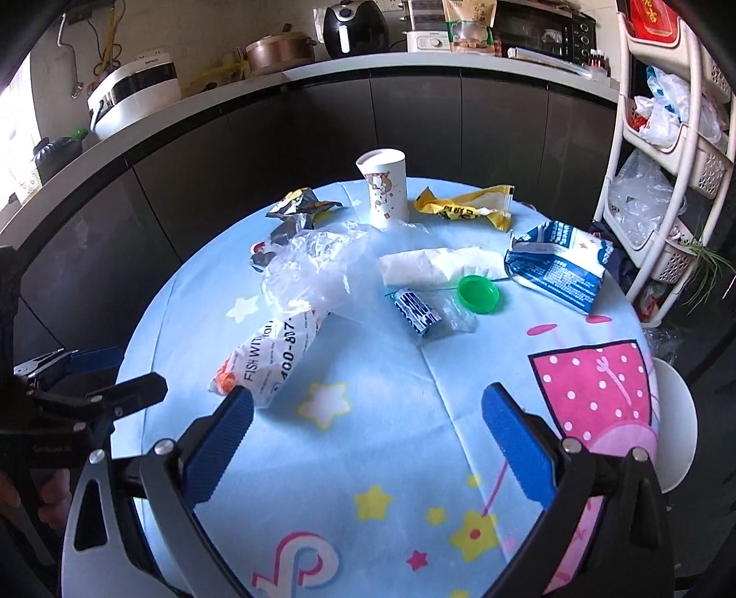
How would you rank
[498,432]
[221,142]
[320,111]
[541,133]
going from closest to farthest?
[498,432] → [221,142] → [541,133] → [320,111]

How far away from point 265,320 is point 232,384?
103mm

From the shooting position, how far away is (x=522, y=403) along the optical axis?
0.167 metres

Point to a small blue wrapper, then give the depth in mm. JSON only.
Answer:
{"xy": [416, 313], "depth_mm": 214}

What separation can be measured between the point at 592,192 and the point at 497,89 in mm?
547

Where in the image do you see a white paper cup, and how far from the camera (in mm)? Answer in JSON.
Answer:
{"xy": [384, 189], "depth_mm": 281}

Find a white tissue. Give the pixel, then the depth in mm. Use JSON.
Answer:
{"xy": [437, 267], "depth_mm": 248}

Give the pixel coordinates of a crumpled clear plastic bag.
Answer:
(318, 272)

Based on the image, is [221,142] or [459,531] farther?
[221,142]

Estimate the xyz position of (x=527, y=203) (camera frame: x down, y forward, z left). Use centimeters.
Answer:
(-39.8, 92.3, -61.9)

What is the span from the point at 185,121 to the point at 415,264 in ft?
2.176

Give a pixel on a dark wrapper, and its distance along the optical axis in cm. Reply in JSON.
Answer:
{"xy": [301, 205], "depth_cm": 32.9}

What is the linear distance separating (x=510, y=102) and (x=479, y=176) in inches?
12.45

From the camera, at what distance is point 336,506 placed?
0.139 m

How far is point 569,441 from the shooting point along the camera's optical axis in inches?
2.48

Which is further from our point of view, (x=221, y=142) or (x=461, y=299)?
(x=221, y=142)

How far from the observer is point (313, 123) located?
2.917 feet

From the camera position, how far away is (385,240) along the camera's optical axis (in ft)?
1.001

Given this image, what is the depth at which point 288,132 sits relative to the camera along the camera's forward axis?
0.889 m

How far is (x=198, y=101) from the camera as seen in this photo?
0.471 metres

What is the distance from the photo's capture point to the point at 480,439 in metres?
0.157

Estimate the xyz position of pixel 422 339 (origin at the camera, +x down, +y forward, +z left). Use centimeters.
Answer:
(2.6, 21.5, -4.2)

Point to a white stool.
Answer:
(676, 423)
